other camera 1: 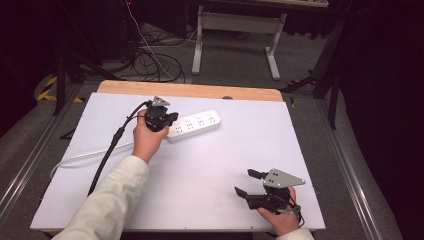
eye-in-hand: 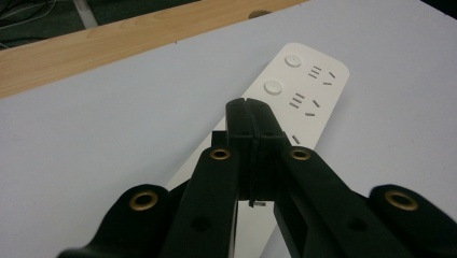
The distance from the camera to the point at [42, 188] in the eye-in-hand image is 16.3 cm.
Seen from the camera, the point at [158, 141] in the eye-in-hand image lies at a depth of 19.2 cm.
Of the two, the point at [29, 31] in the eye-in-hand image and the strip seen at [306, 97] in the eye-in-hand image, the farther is the point at [29, 31] in the eye-in-hand image.
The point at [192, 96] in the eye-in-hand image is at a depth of 22.1 cm.
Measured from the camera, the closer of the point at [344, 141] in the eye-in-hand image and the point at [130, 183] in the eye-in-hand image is the point at [130, 183] in the eye-in-hand image.
